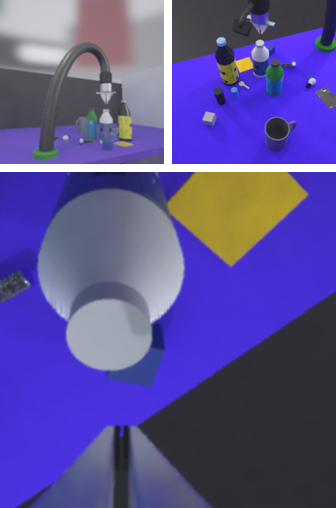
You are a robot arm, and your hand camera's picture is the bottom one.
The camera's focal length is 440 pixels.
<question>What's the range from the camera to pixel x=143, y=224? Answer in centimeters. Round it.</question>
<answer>17</answer>
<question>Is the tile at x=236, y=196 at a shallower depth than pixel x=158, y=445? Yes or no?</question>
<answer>yes</answer>
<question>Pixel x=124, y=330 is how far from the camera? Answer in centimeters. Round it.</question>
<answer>15</answer>
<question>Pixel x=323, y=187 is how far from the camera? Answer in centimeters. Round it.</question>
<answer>30</answer>
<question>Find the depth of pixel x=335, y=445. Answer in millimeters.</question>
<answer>1432</answer>
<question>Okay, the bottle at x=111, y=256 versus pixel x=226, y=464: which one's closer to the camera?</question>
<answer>bottle at x=111, y=256</answer>
